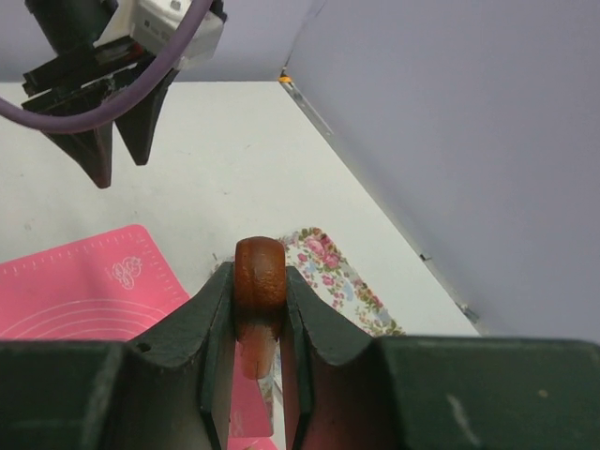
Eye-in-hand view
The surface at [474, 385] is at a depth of 32 mm.
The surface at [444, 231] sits 739 mm from the camera.
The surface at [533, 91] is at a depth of 581 mm.
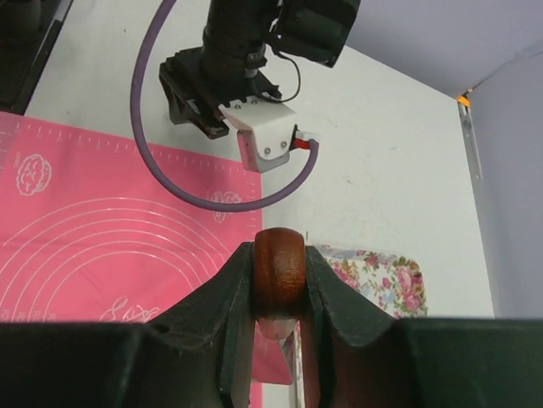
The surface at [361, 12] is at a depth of 737 mm.
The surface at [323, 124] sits 635 mm from the camera.
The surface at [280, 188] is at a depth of 548 mm.
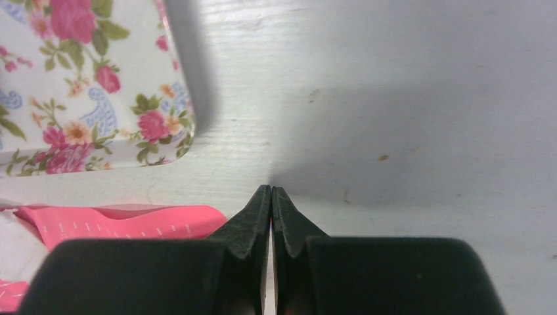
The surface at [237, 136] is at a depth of 146 mm.
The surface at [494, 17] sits 107 mm from the camera.
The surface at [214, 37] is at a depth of 127 mm.
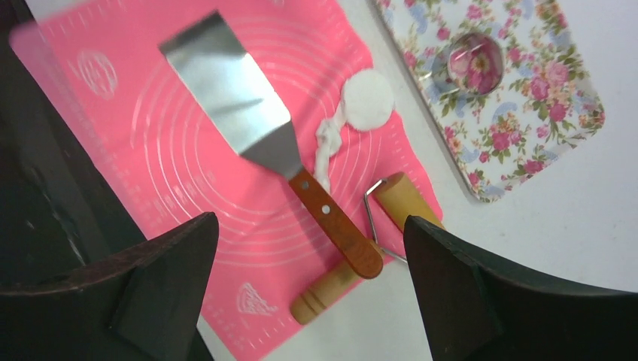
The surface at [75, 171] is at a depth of 312 mm.
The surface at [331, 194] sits 356 mm from the camera.
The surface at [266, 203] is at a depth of 346 mm.
